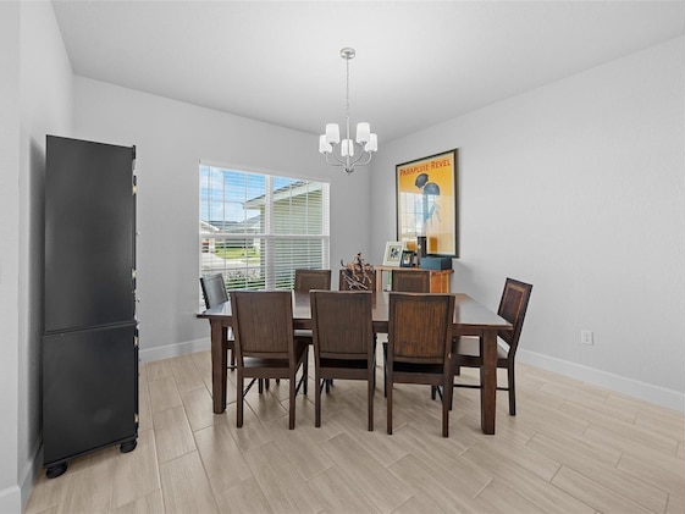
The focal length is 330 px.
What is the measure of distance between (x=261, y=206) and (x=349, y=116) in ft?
5.07

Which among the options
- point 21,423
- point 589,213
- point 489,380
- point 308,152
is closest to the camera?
point 21,423

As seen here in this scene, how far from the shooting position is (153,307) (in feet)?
11.3

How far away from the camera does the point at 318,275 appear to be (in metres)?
3.55

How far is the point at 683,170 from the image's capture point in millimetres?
2356

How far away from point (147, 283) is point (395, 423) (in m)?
2.78

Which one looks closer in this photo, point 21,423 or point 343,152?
point 21,423

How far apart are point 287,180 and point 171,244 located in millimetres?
1652

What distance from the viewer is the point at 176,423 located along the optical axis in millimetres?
2247

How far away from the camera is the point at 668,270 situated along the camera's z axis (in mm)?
2462

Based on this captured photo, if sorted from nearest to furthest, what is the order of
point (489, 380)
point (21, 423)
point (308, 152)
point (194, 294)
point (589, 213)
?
point (21, 423)
point (489, 380)
point (589, 213)
point (194, 294)
point (308, 152)

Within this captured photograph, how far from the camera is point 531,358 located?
10.9ft

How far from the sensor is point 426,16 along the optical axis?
216 cm

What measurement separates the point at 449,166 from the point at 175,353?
3.81 metres

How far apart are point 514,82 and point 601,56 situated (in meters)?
0.65

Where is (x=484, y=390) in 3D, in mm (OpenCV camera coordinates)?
(910, 853, 2086)

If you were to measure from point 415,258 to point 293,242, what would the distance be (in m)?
1.65

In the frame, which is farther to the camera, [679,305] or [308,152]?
[308,152]

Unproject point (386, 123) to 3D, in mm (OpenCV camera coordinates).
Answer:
(560, -1682, 4135)

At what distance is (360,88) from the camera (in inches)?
125

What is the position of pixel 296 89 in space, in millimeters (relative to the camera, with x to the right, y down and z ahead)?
(-453, -1645, 3233)

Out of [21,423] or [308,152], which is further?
[308,152]

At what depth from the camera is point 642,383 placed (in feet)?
8.50
